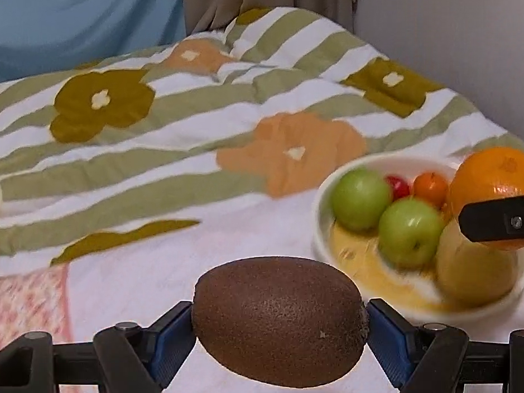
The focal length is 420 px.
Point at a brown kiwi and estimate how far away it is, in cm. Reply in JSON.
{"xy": [281, 321], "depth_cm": 12.8}
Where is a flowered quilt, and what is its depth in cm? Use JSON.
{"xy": [94, 140], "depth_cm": 79.1}
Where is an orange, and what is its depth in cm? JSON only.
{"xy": [501, 176], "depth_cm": 17.7}
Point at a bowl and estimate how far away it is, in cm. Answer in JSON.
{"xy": [323, 193], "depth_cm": 36.1}
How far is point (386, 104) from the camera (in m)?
0.894
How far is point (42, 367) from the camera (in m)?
0.075
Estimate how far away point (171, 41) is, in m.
1.393
